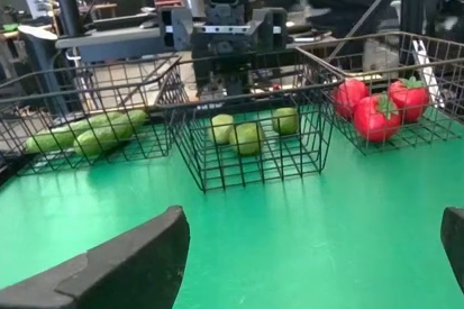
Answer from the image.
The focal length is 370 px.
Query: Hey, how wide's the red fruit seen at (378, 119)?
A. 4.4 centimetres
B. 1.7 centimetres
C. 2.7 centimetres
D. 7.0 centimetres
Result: D
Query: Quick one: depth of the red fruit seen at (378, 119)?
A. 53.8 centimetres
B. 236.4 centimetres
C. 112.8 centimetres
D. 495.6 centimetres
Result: A
